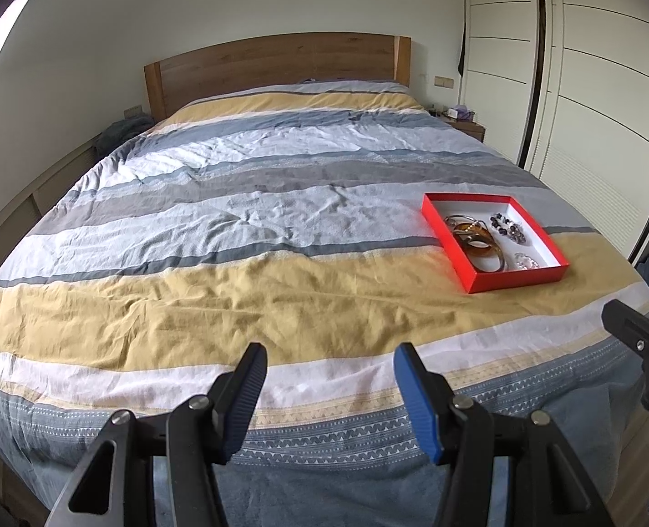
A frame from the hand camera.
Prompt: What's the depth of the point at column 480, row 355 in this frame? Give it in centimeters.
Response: It's 25.6cm away.

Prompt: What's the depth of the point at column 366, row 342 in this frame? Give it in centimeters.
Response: It's 28.8cm away.

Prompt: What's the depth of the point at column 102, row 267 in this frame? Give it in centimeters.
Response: It's 38.8cm away.

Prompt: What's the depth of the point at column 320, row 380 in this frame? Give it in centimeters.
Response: It's 25.3cm away.

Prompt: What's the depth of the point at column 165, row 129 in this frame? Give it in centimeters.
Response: It's 121.8cm away.

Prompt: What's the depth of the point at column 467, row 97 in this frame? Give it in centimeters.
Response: It's 170.4cm away.

